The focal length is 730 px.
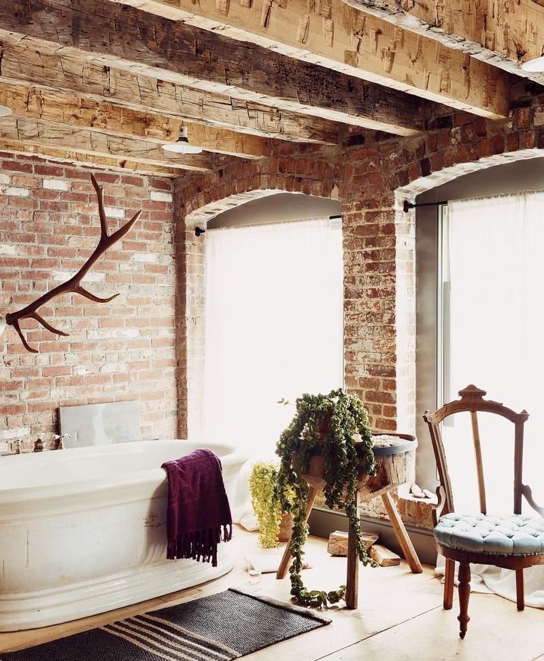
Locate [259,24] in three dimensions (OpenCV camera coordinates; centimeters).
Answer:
(-4, -105, 250)

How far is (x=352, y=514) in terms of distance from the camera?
357 cm

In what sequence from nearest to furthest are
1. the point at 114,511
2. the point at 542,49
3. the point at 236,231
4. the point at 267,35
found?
the point at 267,35 < the point at 542,49 < the point at 114,511 < the point at 236,231

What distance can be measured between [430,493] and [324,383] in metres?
1.00

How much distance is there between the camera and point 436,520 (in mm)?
3426

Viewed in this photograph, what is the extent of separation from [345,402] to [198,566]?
1.25 metres

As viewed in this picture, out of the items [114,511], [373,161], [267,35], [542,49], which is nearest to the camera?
[267,35]

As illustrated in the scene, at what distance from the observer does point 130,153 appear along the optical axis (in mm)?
4785

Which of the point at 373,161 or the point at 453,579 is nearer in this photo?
the point at 453,579

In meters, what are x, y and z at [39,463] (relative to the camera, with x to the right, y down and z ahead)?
(-1.35, 0.78, 4.26)

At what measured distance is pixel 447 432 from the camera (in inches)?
168

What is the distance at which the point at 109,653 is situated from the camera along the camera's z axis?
3121mm

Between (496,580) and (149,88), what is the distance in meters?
3.10

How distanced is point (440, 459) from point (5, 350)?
287 centimetres

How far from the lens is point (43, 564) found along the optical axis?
3391 millimetres

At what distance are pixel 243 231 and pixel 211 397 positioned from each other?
1308 mm

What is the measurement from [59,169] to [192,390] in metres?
1.92

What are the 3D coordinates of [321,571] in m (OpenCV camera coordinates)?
(0.28, 1.37, 4.16)

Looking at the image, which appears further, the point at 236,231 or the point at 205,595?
the point at 236,231

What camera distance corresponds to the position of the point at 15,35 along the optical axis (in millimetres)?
2625

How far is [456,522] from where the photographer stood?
11.0ft

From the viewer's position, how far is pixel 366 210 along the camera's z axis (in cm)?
443

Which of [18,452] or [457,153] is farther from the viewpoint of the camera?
[18,452]
